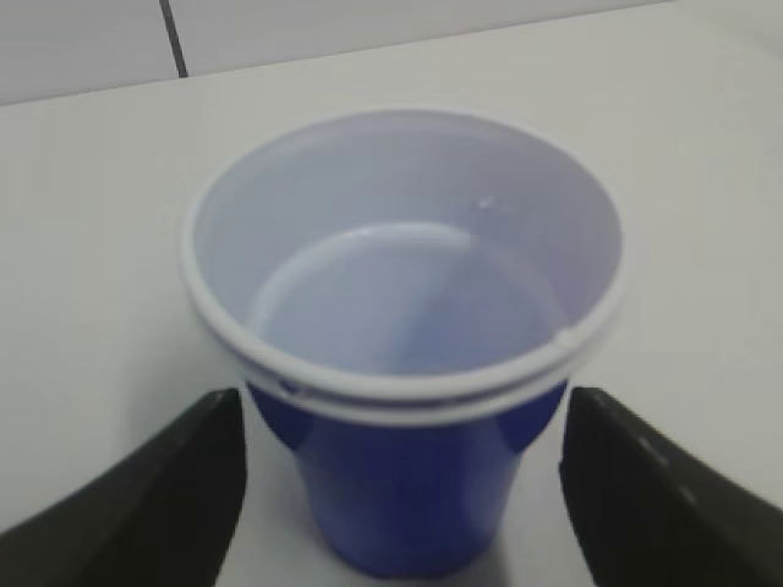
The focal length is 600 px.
Only counting the approach direction, the cup at (433, 308) is forward of the fingertip plane by 28 mm.
The lateral shift required before the jaws line up with the cup at (433, 308) is 7 mm to the right.
